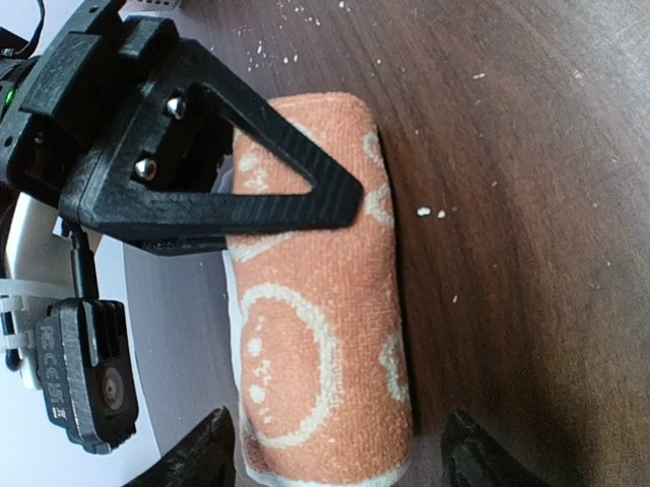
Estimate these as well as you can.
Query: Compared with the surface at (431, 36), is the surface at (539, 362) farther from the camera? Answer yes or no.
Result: no
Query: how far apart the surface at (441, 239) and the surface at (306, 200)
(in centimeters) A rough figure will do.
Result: roughly 5 centimetres
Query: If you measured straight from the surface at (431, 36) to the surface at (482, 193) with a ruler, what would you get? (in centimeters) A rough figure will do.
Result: roughly 7 centimetres
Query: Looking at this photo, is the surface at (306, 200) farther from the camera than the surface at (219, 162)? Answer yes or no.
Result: no
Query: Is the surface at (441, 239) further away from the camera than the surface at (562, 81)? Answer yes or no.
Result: yes
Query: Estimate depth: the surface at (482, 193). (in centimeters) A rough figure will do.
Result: roughly 10 centimetres
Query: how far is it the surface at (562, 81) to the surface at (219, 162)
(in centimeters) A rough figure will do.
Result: roughly 13 centimetres
